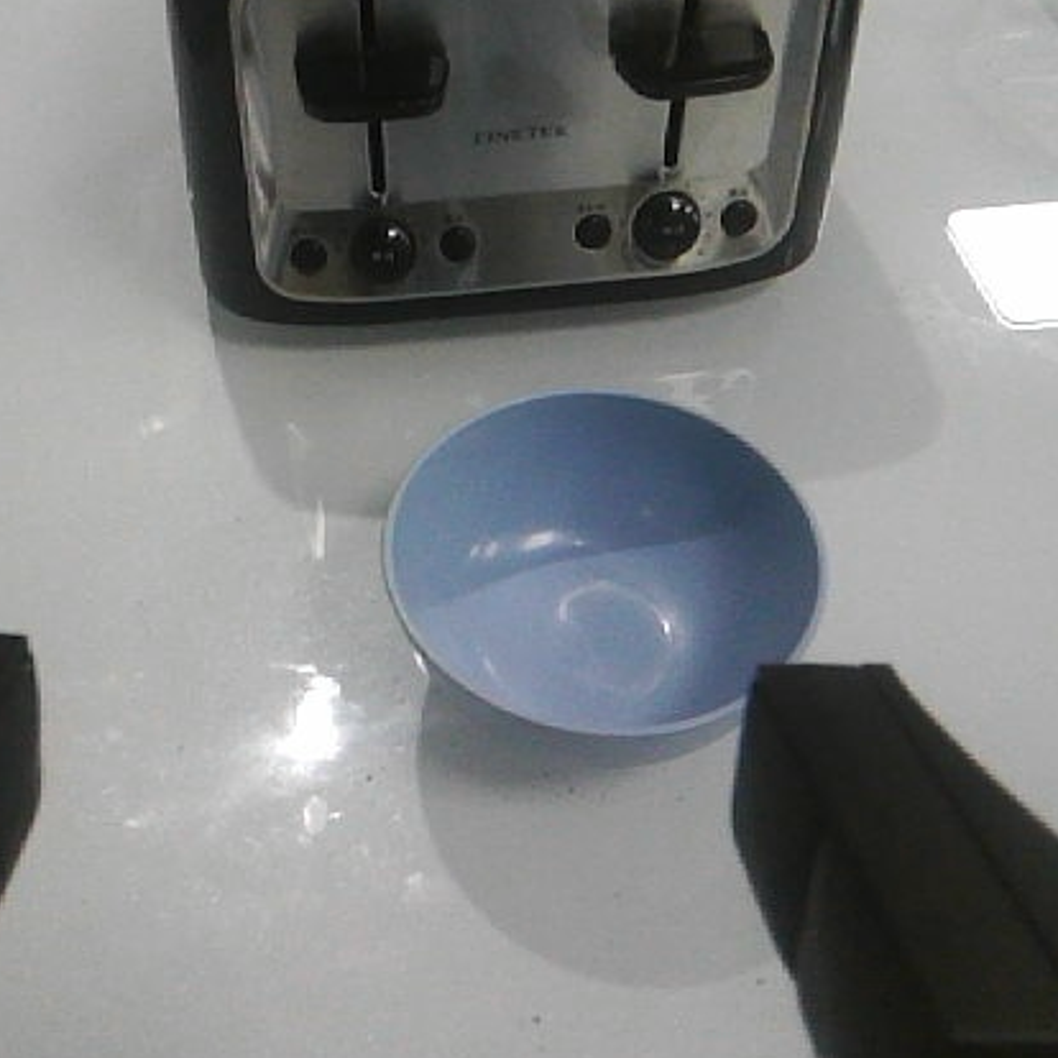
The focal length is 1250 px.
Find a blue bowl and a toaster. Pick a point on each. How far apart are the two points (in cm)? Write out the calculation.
Blue bowl: pixel (599, 558), depth ≈ 44.1 cm
Toaster: pixel (463, 98), depth ≈ 46.4 cm
Offset across the image ≈ 17.4 cm
Depth offset = 46.4 − 44.1 = 2.3 cm
Distance = √(offset across the image² + depth offset²) = √(17.4² + 2.3²) = 17.6 cm
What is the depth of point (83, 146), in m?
0.650
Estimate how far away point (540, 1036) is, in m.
0.340
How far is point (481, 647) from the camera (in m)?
0.420
